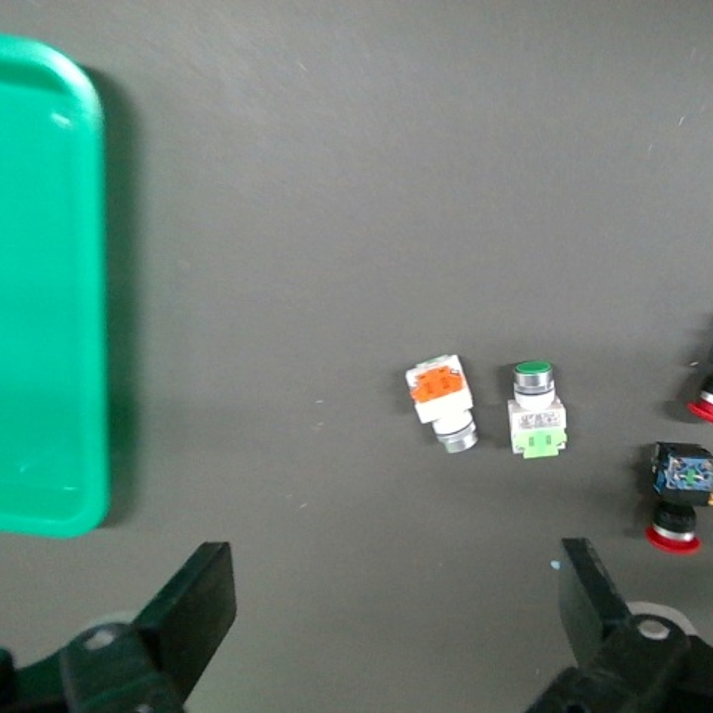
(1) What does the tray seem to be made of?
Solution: plastic
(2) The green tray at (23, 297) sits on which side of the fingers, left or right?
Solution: Left
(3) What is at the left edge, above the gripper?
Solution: a green tray
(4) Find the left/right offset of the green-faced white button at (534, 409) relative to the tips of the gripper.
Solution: Right by 7.6 cm
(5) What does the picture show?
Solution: A robot gripper is over a grey surface with a green tray on the left and several push-button switches towards the right.
